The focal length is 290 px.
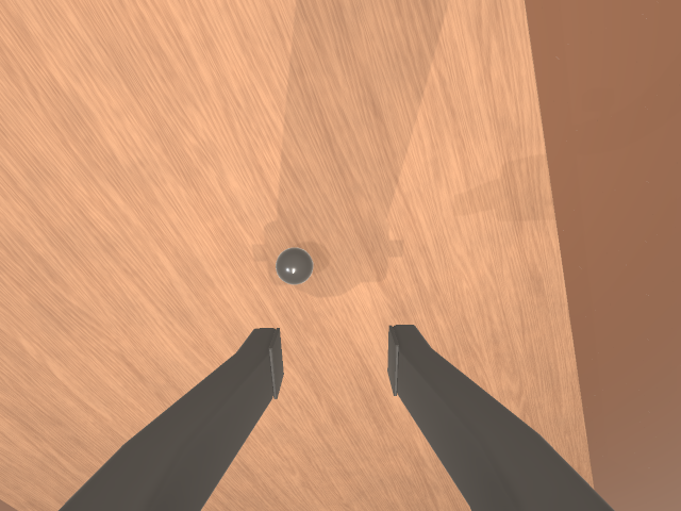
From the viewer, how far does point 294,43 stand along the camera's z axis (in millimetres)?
265

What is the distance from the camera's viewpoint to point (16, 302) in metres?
0.351

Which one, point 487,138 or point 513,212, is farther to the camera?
point 513,212

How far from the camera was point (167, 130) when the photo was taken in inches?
11.32

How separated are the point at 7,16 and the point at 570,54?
4.866 ft

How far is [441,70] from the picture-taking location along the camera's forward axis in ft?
0.917

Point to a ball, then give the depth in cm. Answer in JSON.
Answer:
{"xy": [294, 265], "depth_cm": 30.6}

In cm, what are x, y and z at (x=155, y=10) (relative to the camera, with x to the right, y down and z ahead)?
(-16.3, -21.6, 25.2)

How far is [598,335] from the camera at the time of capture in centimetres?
155.2

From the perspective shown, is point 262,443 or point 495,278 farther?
point 262,443

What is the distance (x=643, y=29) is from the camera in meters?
1.026

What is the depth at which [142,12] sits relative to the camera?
25.2cm

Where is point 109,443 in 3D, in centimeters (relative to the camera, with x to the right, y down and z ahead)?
(-36.5, 29.6, 44.9)

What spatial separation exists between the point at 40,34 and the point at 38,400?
0.466 m

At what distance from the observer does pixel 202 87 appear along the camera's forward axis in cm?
27.5

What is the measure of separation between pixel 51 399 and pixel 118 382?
10.5 centimetres

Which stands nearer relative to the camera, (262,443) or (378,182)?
(378,182)

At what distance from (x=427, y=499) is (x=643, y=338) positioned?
5.971ft
